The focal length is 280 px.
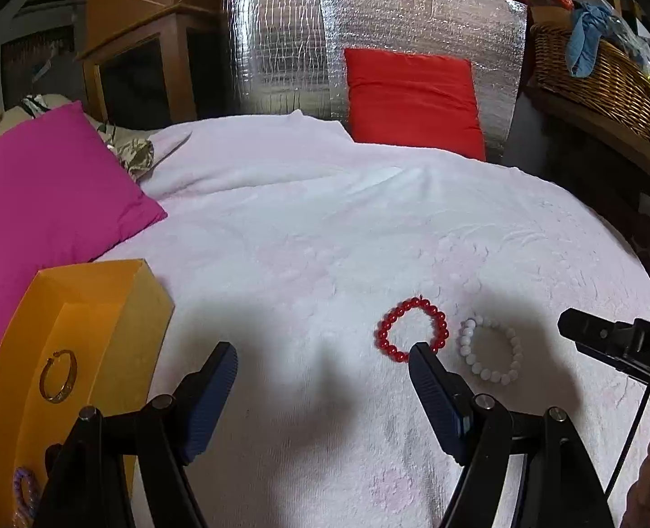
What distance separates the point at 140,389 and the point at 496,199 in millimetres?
555

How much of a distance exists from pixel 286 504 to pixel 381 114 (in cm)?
78.7

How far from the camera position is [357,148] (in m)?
0.515

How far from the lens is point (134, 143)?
0.395 m

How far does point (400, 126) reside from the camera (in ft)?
2.126

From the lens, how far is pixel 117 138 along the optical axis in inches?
20.71

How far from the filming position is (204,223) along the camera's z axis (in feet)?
1.200

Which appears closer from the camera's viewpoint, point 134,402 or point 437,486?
point 437,486

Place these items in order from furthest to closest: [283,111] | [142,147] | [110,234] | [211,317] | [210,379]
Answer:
[283,111] > [142,147] > [110,234] > [211,317] > [210,379]

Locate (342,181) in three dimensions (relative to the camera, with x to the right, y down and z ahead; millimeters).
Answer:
(29, -135, 444)

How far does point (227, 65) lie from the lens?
28.95 inches

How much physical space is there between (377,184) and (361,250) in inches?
7.21

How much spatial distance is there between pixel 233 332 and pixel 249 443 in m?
0.098

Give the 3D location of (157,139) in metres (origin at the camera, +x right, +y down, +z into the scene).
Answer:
(-0.357, -0.270, 0.473)

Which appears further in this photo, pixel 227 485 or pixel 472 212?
pixel 472 212

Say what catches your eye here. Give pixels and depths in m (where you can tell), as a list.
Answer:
- red cushion [412,99]: 0.648 m
- purple bead bracelet [25,494]
- white bead bracelet [491,350]
- white bedspread [321,216]: 0.360 m
- pink cushion [36,198]
- wicker basket [597,73]

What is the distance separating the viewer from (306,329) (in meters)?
0.230

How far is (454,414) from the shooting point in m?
0.066
